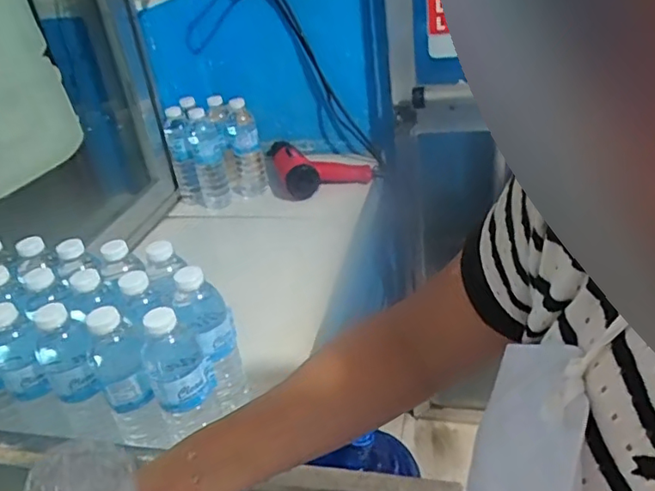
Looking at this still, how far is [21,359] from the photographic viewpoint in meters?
0.648

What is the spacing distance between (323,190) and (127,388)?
27.03 inches

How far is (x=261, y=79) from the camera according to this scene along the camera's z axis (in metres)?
1.254

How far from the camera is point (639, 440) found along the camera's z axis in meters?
0.213

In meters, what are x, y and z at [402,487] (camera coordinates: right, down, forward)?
(0.073, 0.236, 0.545)

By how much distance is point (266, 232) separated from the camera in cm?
114.5

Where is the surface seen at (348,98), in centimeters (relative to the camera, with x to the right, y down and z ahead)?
(4.8, -33.5, 127.3)

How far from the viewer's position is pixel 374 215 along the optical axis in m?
1.301

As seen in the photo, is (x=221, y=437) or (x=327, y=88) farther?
(x=327, y=88)

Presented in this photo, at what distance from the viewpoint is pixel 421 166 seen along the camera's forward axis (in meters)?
1.319

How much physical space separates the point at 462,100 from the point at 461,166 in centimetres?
35.1

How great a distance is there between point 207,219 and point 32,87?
1.484 ft

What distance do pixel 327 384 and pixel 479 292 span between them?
14.4cm

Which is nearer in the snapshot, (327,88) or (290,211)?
(290,211)

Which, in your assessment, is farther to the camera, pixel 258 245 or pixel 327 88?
pixel 327 88

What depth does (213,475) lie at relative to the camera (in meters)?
0.426

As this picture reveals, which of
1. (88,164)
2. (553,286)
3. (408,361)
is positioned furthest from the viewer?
(88,164)

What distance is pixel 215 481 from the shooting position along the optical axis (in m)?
0.426

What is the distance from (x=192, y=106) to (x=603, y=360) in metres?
1.016

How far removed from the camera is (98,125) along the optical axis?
115.0 centimetres

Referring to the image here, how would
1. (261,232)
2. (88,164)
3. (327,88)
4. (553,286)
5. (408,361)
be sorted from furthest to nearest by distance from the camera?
(327,88) > (261,232) > (88,164) > (408,361) > (553,286)

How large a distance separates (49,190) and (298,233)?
19.17 inches

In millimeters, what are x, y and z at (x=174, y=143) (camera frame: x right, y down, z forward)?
(-310, -206, 1131)
